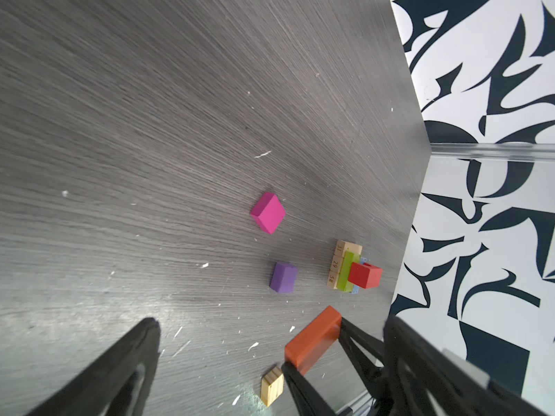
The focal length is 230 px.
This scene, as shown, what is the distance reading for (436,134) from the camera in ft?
2.46

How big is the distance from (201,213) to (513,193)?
877 mm

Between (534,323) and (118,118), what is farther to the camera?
(534,323)

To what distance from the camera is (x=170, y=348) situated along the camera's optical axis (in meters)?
0.20

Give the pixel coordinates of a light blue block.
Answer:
[355, 290]

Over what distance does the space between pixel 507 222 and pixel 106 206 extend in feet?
3.01

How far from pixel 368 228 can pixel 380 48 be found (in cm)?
30.7

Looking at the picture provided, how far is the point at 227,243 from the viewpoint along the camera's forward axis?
225 mm

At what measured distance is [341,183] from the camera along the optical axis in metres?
0.37

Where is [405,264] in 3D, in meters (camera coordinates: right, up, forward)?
(0.419, -0.172, 0.791)

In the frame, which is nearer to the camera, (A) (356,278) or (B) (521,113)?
(A) (356,278)

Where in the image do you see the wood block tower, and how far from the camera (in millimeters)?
[347, 268], 384 millimeters

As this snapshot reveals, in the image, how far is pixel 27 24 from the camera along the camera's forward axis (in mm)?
108

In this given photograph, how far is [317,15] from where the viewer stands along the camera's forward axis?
260mm

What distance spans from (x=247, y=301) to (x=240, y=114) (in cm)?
18.5

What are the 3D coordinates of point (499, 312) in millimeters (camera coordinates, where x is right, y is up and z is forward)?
(580, -257, 643)

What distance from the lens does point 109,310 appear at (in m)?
0.16

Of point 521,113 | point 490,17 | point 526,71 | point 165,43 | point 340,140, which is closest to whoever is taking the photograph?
point 165,43

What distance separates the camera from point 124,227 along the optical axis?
6.20 inches
